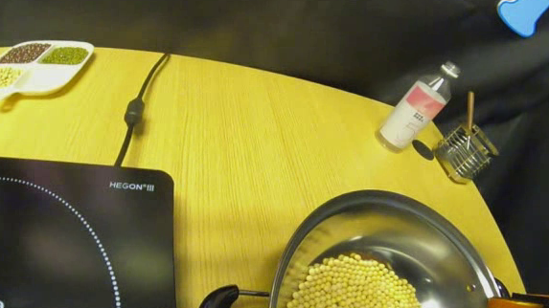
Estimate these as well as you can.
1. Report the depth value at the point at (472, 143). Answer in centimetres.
47.1 cm
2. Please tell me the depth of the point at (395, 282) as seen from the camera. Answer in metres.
0.246 m
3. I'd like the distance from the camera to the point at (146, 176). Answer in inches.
8.2 in
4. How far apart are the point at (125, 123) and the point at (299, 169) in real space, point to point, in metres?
0.207 m
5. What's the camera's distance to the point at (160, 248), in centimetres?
17.2 cm
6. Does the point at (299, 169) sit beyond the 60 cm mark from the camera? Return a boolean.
false
